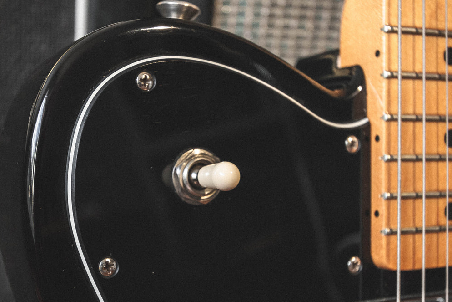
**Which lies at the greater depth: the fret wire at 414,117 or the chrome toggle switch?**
The fret wire

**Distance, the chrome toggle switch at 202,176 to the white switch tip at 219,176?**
Around 1cm

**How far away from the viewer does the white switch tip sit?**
Around 19cm

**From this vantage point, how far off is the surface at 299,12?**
Around 30cm

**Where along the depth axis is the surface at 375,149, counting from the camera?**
Around 24cm

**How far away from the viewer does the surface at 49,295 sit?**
Around 19cm

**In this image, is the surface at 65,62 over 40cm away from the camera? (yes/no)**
No

